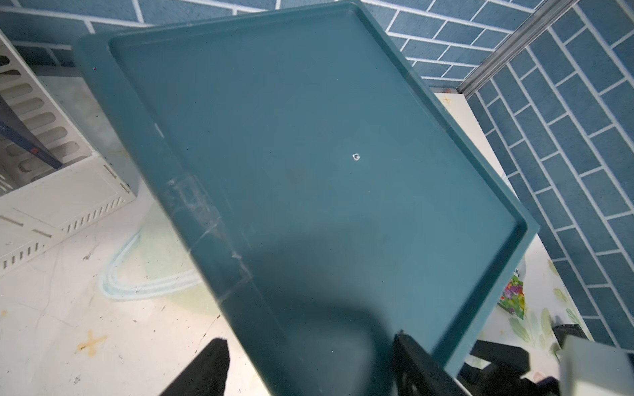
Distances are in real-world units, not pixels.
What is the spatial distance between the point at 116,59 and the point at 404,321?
0.547 ft

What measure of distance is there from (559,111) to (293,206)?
28.35 inches

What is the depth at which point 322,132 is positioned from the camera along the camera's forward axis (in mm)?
127

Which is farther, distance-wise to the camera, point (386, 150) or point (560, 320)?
point (560, 320)

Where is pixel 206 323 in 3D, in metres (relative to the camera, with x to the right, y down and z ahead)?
(-0.131, 0.140, 0.256)

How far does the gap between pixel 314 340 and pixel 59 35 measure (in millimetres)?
481

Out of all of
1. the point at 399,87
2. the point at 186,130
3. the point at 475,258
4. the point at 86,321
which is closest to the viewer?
the point at 186,130

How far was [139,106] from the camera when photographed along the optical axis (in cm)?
9.6

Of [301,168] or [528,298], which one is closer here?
[301,168]

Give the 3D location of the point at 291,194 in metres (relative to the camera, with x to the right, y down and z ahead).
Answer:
(-0.012, -0.001, 0.105)

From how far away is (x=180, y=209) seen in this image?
0.279 feet

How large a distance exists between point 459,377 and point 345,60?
0.27m

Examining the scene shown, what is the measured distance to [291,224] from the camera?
98mm

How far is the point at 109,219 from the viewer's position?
0.862 ft

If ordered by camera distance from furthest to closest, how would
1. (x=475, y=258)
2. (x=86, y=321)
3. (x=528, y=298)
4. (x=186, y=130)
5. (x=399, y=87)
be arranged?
(x=528, y=298) → (x=86, y=321) → (x=399, y=87) → (x=475, y=258) → (x=186, y=130)

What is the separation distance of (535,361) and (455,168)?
19.50 inches

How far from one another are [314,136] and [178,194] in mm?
71

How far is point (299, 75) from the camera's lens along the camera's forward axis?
0.14 metres

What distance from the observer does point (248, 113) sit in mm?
114

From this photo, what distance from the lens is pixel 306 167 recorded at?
114 millimetres

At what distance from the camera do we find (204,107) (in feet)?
0.35

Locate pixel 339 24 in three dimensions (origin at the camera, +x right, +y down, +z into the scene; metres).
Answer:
(0.015, -0.115, 0.167)

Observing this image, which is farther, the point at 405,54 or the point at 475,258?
the point at 405,54
